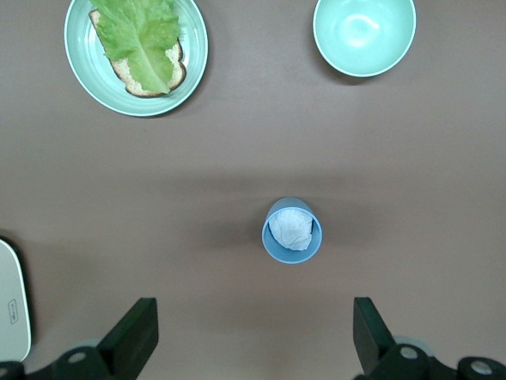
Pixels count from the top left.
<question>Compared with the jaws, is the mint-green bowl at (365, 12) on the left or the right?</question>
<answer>Right</answer>
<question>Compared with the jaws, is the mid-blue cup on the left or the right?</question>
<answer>Right</answer>
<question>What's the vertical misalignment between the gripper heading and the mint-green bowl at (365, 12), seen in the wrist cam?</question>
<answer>Up 27.1 centimeters</answer>
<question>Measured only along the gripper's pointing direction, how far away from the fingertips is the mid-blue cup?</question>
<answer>About 29.9 centimeters</answer>
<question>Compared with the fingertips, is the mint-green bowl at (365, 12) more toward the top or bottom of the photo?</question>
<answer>Top</answer>
